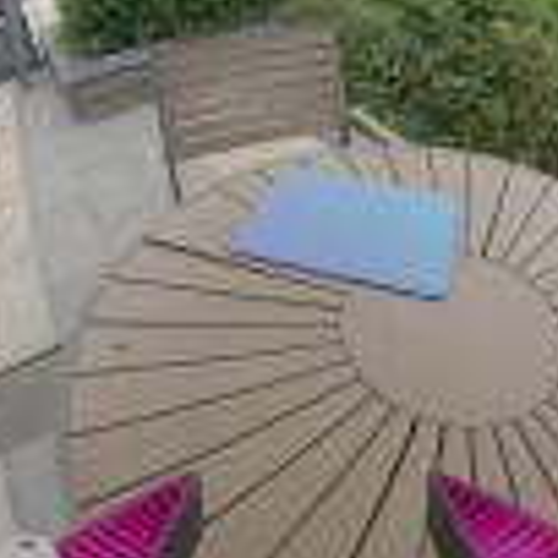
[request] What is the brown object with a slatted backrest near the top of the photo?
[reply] An outdoor chair or bench
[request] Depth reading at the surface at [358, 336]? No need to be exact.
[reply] Approximately 477 millimetres.
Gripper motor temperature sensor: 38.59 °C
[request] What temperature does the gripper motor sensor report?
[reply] 38.59 °C
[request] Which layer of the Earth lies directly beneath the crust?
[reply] The mantle
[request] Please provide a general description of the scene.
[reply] The photo shows an outdoor seating area with a round slatted table on which a flat, blue rectangular object rests. A slatted seat stands behind the table, with paving and green foliage beyond it. Two magenta and dark grey gripper fingers are visible at the bottom edge.
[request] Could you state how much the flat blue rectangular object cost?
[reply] The price of that object cannot be determined from the photo.
